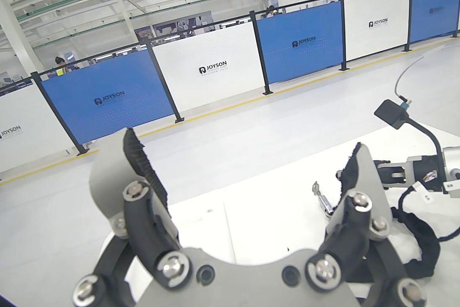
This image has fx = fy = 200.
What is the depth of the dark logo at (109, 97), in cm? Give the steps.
Physical span ≈ 41.6 cm
Edge pixels: (94, 102), (124, 94)
Span in pixels = sqrt((124 - 94)^2 + (102 - 94)^2) = 31 px
Distance from the camera = focal length * physical span / span in pixels = 200 * 41.6 / 31 = 268.4 cm
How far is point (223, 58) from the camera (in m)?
2.77
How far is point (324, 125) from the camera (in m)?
2.03
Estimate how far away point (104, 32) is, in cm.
453.8
